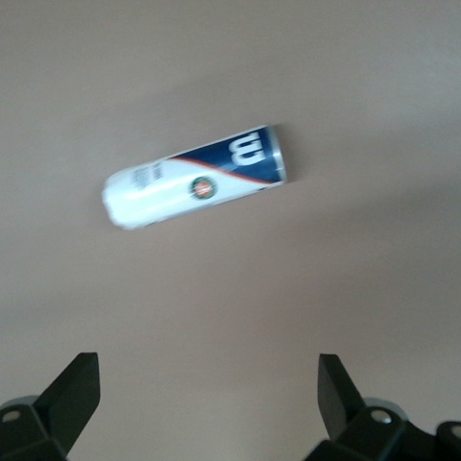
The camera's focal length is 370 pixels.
Measured across, the can comes to 0.07 m.
Along its longest axis, the can measures 0.21 m.
